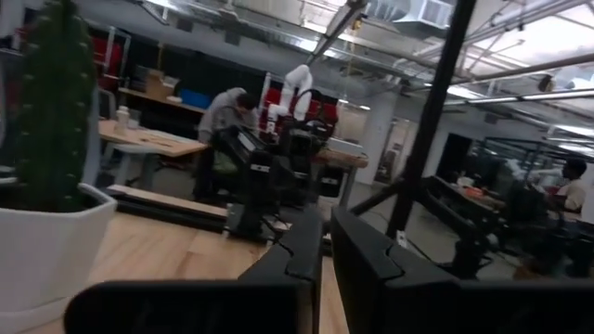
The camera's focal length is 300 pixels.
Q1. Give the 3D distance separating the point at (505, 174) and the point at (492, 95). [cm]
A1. about 131.4 cm

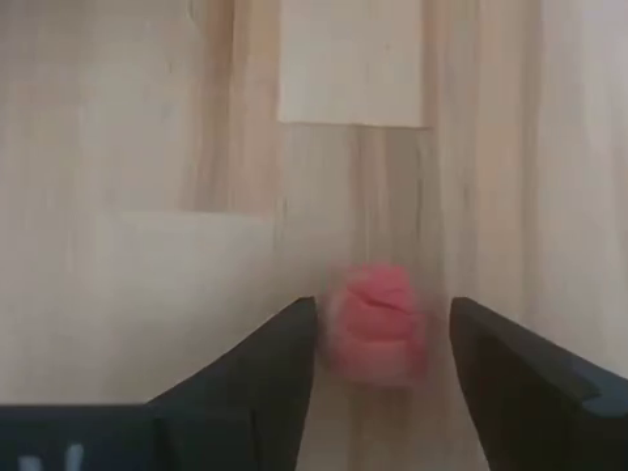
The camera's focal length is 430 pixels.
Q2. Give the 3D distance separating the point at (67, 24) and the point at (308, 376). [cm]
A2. about 11.4 cm

